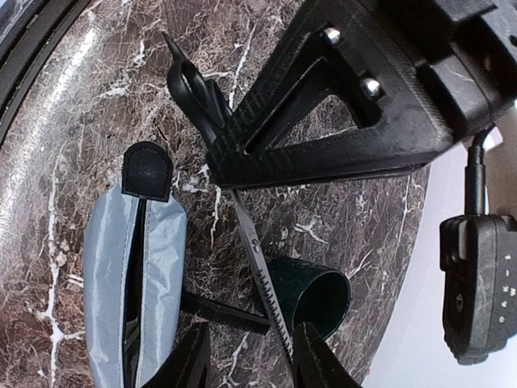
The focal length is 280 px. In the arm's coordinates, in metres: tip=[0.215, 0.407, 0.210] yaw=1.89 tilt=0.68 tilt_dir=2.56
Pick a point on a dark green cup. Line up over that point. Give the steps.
Dark green cup: at (321, 305)
Spot straight below the gripper: (172, 266)
Offset right in the picture ≈ 0.191 m
Offset up in the picture ≈ -0.095 m
Picture right, in the arm's axes = (cos(yaw), sin(yaw)) = (cos(1.89), sin(1.89)) = (-0.314, 0.949)
Picture up, in the arm's axes = (-sin(yaw), cos(yaw)) = (-0.949, -0.314)
Move = offset right × picture right + offset up × picture up = 0.191 × (-0.314, 0.949) + (-0.095) × (-0.949, -0.314) = (0.030, 0.211) m
Target = tip + move = (0.215, 0.407) + (0.030, 0.211) = (0.245, 0.618) m
Distance to move = √(0.030² + 0.211²) = 0.213 m
Lined up already (within 0.02 m)? 0.213 ≥ 0.02, so no
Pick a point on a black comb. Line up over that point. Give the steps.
Black comb: at (214, 311)
Spot straight below the gripper: (172, 266)
Offset right in the picture ≈ 0.070 m
Offset up in the picture ≈ -0.091 m
Picture right, in the arm's axes = (cos(yaw), sin(yaw)) = (cos(1.89), sin(1.89)) = (-0.314, 0.949)
Picture up, in the arm's axes = (-sin(yaw), cos(yaw)) = (-0.949, -0.314)
Move = offset right × picture right + offset up × picture up = 0.070 × (-0.314, 0.949) + (-0.091) × (-0.949, -0.314) = (0.064, 0.095) m
Target = tip + move = (0.215, 0.407) + (0.064, 0.095) = (0.279, 0.502) m
Distance to move = √(0.064² + 0.095²) = 0.115 m
Lined up already (within 0.02 m)? 0.115 ≥ 0.02, so no
